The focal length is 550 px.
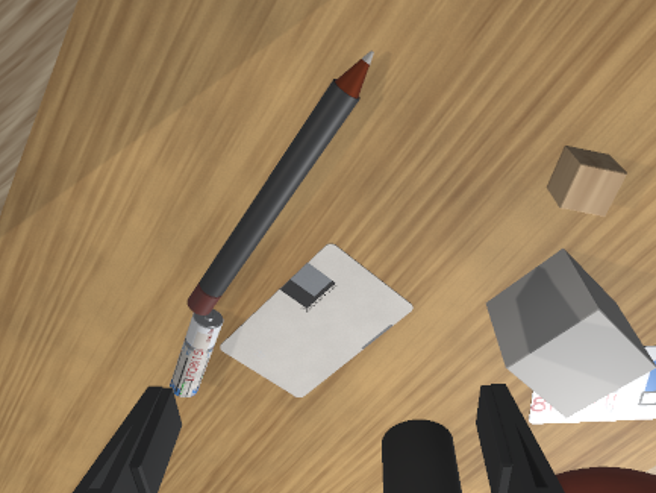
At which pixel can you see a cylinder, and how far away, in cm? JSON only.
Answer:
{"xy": [421, 484], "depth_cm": 26.6}

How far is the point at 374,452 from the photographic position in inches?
12.47

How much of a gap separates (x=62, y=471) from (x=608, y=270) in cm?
32.8

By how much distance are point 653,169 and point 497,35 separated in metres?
0.087

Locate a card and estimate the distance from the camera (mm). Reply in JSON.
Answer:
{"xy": [317, 322], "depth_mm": 265}

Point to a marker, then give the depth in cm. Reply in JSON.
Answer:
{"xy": [281, 185], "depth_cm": 21.5}

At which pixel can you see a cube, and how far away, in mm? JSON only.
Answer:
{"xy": [585, 181], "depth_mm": 200}

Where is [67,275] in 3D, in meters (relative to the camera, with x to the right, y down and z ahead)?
(-0.120, 0.013, 0.258)

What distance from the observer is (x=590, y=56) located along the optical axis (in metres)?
0.194

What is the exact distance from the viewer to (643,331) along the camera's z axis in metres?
0.260

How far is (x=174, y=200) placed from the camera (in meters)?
0.235

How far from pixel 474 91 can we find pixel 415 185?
0.044m

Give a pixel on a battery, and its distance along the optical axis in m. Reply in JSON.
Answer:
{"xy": [196, 354], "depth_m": 0.262}

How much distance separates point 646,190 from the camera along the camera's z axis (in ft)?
0.723

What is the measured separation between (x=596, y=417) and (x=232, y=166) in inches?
9.25

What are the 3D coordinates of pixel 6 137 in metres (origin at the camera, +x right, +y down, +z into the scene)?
(-0.128, -0.044, 0.226)

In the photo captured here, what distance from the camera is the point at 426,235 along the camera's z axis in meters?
0.237

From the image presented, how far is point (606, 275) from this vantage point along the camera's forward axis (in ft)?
0.798

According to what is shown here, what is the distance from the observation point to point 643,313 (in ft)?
0.832
